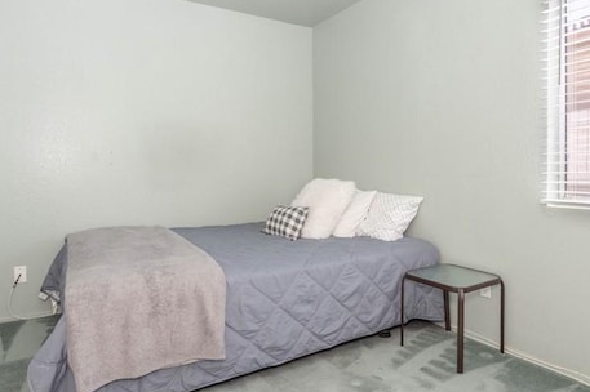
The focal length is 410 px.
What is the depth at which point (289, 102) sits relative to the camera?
4.11 meters

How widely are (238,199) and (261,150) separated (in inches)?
20.9

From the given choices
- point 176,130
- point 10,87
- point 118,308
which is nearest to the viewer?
point 118,308

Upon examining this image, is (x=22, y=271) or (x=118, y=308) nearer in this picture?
(x=118, y=308)

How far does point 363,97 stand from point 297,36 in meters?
1.14

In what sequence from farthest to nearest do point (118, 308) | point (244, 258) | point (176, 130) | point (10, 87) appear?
point (176, 130)
point (10, 87)
point (244, 258)
point (118, 308)

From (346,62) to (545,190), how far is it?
2.12 meters

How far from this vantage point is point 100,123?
3.23 meters

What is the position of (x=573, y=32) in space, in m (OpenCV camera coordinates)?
(1.44, -0.85, 2.03)

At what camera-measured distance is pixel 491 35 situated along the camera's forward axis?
2.38 metres

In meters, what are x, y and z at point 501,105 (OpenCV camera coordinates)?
(1.22, -0.54, 2.35)

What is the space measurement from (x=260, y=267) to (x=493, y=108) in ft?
5.46

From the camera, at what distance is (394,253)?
2.59 meters

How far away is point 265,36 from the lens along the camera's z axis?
12.8 ft

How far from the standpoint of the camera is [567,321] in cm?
209

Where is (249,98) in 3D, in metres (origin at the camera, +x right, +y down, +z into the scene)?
(-0.43, -0.94, 3.89)

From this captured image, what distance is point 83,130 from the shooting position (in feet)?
10.4

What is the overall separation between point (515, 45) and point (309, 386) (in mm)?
2160

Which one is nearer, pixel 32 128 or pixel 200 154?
pixel 32 128

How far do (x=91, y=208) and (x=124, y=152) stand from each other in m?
0.50

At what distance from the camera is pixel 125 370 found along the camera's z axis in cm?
177

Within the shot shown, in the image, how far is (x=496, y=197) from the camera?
2.41 metres
